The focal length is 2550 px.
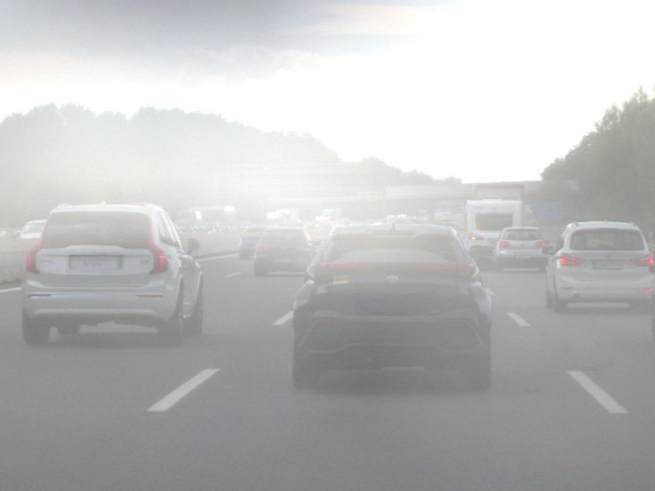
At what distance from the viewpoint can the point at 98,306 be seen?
29.6 meters

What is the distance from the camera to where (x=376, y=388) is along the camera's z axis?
21530 mm

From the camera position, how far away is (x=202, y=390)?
2402cm

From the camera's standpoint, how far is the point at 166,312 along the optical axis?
97.1 ft

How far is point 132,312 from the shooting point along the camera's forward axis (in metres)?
29.5

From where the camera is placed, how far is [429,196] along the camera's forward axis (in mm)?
21596

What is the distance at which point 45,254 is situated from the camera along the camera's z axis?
2965cm

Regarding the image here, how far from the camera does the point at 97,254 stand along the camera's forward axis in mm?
29532
